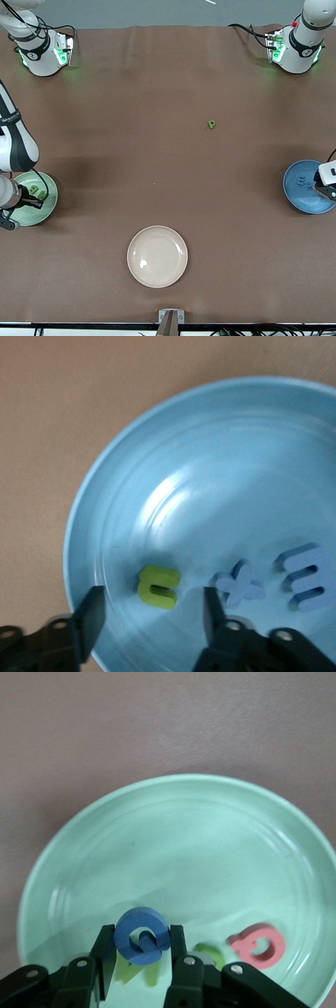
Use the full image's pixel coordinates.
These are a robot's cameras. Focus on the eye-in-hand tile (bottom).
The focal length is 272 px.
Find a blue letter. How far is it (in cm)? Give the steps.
Pixel: (141, 936)
Edge pixels: (122, 916), (161, 955)
Size in the image = √((161 - 122)² + (955 - 916)²) = 55 px
Actual size ≈ 3.1 cm
Depth = focal length · actual size / size in the image = 272 · 3.1 / 55 = 15.3 cm
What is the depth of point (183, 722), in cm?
15.9
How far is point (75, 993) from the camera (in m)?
0.090
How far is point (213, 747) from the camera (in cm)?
16.3
